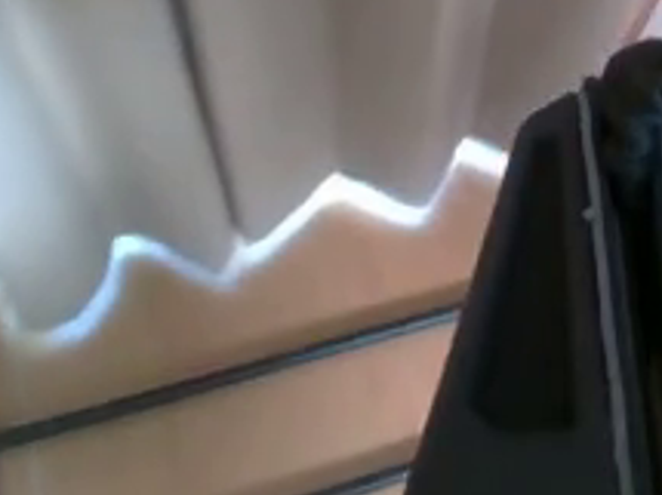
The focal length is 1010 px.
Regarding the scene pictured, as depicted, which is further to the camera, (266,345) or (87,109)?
(266,345)

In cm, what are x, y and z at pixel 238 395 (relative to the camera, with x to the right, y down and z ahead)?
(-10.3, 17.4, 126.7)

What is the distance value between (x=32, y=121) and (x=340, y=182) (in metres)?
0.45

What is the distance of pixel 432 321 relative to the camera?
50.83 inches

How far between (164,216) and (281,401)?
0.882 feet

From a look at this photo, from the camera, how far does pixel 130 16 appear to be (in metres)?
0.82

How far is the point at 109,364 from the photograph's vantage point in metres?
1.29

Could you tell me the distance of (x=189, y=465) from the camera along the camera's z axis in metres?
1.24

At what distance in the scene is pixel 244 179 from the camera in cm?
111.9

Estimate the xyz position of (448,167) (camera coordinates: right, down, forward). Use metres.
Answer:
(0.150, -0.102, 1.281)

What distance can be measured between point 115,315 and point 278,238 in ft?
0.70

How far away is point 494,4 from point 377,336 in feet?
1.50

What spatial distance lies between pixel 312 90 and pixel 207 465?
1.519 feet

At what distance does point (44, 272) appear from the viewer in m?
1.16

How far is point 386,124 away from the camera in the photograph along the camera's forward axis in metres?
1.12

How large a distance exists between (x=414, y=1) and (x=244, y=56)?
0.518 ft

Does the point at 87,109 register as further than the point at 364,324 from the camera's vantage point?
No

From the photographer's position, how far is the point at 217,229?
1.17 metres

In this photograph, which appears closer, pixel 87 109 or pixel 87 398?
pixel 87 109

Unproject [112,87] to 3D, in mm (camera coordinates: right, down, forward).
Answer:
(-184, -141, 923)

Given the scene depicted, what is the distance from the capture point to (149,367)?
4.213ft
